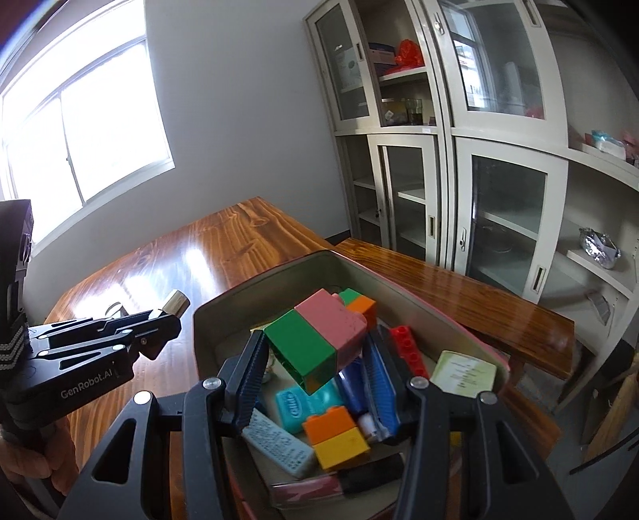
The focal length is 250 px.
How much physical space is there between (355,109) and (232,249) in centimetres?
123.6

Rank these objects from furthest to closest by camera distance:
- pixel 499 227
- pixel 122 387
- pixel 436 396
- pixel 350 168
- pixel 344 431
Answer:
1. pixel 350 168
2. pixel 499 227
3. pixel 122 387
4. pixel 344 431
5. pixel 436 396

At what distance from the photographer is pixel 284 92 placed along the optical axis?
3.750 ft

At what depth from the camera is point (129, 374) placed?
93 mm

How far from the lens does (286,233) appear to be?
507 mm

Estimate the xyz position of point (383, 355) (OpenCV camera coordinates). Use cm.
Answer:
(2.7, 3.2, 9.1)

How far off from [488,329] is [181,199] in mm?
1495

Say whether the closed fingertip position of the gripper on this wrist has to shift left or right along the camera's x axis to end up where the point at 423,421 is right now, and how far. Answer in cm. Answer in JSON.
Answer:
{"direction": "right", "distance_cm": 3.0}

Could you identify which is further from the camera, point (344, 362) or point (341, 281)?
point (341, 281)

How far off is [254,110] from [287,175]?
45.1 centimetres

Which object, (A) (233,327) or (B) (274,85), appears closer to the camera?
(A) (233,327)

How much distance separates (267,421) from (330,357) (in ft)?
0.332

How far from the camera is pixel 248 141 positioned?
1.208 meters

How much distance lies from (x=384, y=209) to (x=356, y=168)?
0.417 meters

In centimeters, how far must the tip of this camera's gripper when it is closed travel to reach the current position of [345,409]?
6.4

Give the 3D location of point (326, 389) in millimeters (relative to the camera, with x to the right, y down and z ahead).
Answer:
(9, 92, 183)

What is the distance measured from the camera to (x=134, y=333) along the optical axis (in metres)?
0.123

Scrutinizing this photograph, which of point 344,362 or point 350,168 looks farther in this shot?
point 350,168

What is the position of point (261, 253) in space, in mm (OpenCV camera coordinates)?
(-100, -39, 458)

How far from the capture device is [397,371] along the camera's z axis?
0.082m

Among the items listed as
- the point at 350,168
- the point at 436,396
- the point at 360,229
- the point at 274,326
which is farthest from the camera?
the point at 360,229

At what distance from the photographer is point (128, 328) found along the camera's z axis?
126mm

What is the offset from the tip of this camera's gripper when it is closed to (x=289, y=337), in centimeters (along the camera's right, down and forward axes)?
(-1.2, -0.8, -2.1)

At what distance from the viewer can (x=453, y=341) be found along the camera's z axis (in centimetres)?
16.4

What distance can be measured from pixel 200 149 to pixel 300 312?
1.368 m

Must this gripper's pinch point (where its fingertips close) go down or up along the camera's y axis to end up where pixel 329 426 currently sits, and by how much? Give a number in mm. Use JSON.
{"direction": "down", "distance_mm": 65}

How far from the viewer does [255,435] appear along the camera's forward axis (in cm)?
14.8
